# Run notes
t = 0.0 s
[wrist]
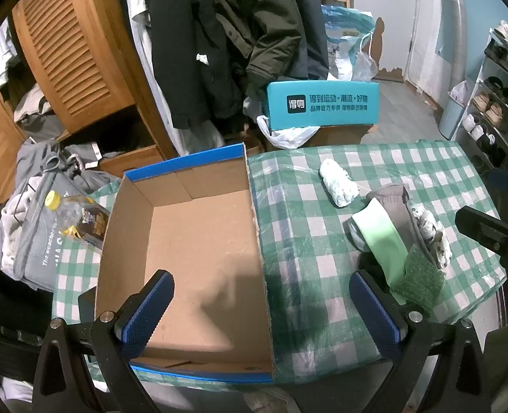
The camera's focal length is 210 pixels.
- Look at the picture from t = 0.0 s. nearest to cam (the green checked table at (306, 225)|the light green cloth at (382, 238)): The light green cloth
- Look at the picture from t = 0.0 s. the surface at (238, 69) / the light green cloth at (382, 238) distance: 0.61 meters
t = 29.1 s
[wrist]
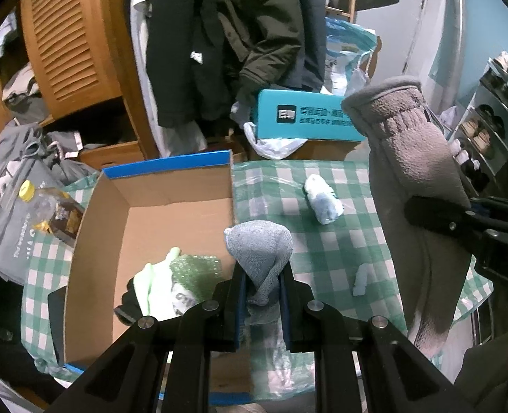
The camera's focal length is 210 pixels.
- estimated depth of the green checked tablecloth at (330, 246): 0.34 meters
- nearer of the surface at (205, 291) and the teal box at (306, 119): The surface at (205, 291)
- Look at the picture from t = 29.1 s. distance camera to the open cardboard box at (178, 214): 0.36 meters
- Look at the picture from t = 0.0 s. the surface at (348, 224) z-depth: 0.31 meters
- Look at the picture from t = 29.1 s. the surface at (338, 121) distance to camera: 0.54 meters
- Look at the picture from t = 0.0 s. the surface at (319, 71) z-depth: 0.48 meters
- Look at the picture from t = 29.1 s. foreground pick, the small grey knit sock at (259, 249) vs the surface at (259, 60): The small grey knit sock at (259, 249)
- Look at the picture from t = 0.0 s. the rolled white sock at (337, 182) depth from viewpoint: 0.33 meters
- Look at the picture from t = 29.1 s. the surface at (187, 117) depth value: 0.54 meters
